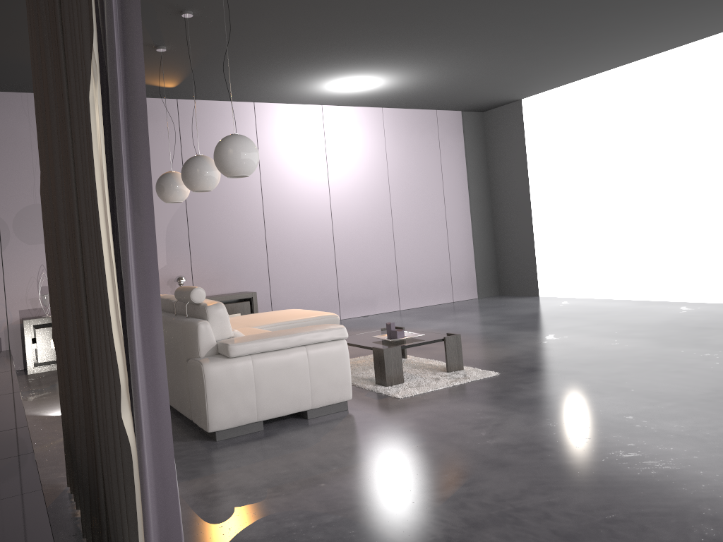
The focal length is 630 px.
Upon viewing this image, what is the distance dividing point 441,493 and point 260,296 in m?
5.82

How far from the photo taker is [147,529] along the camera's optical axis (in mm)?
1815

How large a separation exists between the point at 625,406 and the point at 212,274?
547 centimetres

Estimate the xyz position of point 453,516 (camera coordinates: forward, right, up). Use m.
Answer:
(2.31, 0.34, -1.02)

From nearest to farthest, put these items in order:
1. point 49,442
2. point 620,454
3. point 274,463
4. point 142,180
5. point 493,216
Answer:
1. point 142,180
2. point 620,454
3. point 274,463
4. point 49,442
5. point 493,216

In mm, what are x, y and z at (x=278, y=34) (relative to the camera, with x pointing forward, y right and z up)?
(5714, -758, 1876)

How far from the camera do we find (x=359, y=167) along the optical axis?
8.96 metres

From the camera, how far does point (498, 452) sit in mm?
2935

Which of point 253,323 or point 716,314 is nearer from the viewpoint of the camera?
point 253,323

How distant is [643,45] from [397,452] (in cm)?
602

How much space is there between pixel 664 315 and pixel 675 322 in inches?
22.2

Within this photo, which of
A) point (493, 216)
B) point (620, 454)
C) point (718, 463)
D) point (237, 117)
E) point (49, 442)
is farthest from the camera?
point (493, 216)

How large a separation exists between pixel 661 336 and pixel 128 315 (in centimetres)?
495

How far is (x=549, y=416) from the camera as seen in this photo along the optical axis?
343 cm

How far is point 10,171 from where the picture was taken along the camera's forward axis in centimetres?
673

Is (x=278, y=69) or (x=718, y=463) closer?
(x=718, y=463)

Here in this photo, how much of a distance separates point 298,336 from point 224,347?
440 mm

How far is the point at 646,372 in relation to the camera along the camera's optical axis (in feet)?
13.9

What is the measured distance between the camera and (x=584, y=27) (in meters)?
6.27

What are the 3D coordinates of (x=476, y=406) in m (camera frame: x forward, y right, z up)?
(3.76, 0.69, -1.00)

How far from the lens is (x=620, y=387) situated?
389cm

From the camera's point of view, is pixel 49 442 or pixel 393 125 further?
pixel 393 125

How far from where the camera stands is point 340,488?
105 inches
